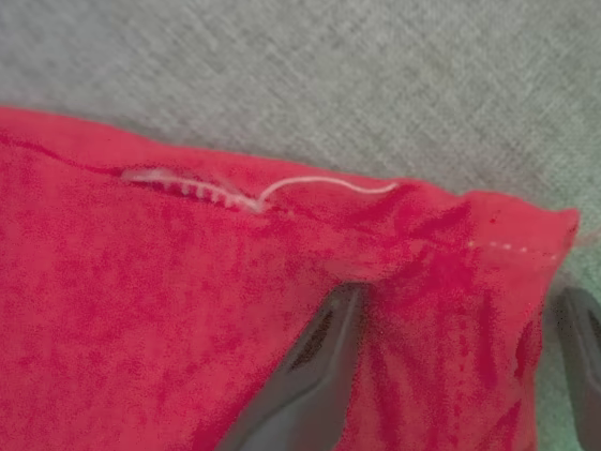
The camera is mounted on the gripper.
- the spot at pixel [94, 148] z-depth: 11 cm
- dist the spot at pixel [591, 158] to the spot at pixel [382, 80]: 5 cm
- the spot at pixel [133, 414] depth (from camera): 11 cm
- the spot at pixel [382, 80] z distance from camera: 10 cm
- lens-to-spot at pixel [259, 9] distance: 11 cm
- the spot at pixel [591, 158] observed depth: 10 cm
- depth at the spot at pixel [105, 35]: 11 cm
